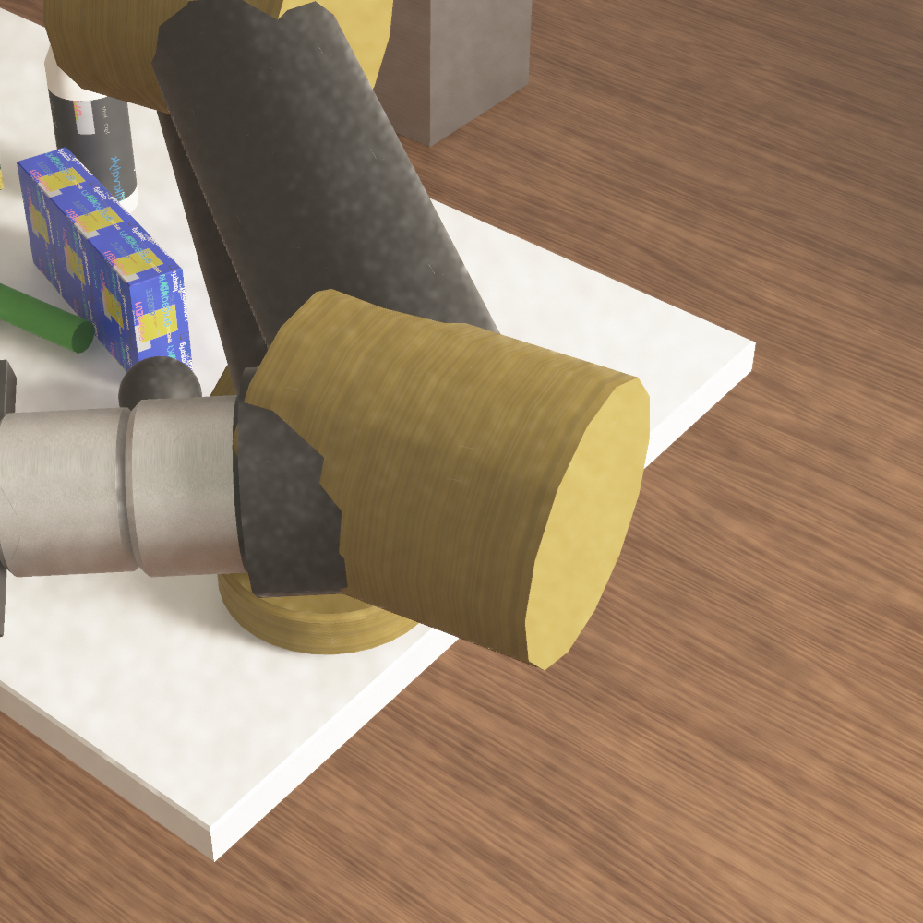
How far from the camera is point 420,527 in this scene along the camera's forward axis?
0.609m

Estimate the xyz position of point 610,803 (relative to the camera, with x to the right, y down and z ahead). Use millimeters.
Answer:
(162, 371, 1970)

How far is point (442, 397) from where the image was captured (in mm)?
614

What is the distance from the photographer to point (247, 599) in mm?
1088

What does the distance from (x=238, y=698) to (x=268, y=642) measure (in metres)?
0.044

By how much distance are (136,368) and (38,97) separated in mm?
483

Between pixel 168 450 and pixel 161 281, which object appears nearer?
pixel 168 450

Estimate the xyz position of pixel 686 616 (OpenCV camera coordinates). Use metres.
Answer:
(0.271, 0.186, 2.187)

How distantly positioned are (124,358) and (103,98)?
8.85 inches

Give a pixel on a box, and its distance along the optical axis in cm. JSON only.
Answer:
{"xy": [103, 261], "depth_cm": 125.5}

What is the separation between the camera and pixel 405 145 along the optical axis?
9.850 ft

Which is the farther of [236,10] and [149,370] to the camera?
[149,370]

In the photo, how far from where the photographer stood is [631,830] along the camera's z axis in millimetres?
1943

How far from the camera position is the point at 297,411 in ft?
2.047

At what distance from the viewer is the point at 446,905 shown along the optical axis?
1.866 metres

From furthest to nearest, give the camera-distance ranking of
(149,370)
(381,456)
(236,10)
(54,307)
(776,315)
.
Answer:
(776,315) → (54,307) → (149,370) → (236,10) → (381,456)

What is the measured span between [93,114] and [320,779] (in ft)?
2.846

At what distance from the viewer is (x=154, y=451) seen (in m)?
0.631
